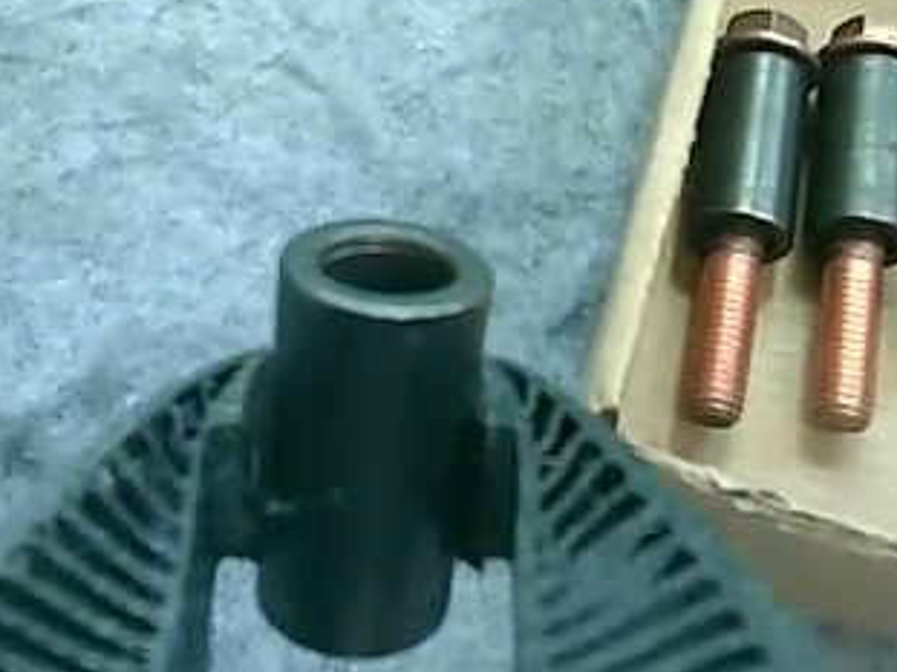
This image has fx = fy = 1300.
- longest dimension the sleeve at (379,361)
Report lengths in inches. Answer in JSON.
- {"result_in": 1.6}
- Find the true width of the sleeve at (379,361). Report lengths in inches. Answer in JSON.
- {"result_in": 0.8}
- What's the camera's distance to the sleeve at (379,361) (inches)? Answer in JSON.
- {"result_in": 4.4}
